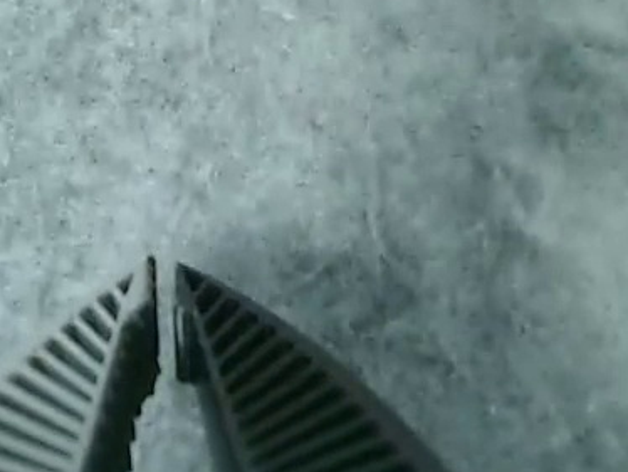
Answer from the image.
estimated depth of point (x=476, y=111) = 16.5 cm
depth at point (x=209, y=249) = 15.6 cm
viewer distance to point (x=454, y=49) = 16.4 cm
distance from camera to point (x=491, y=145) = 16.5 cm
